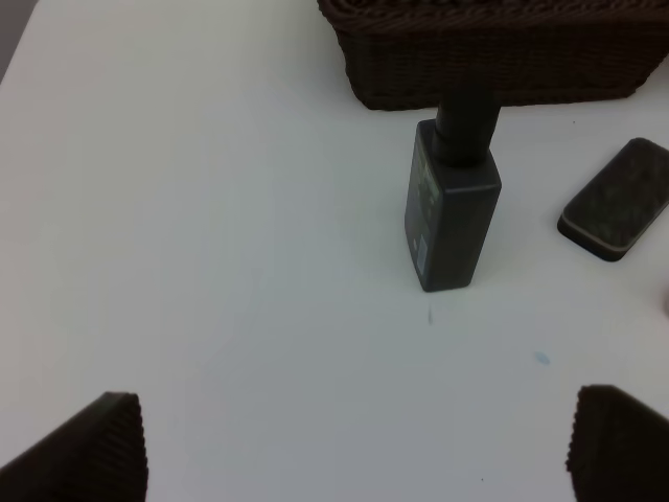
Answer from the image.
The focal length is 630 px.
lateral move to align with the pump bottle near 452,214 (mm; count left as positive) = -59
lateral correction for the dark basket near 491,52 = right
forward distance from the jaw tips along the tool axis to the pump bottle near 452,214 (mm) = 227
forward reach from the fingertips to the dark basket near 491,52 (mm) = 381
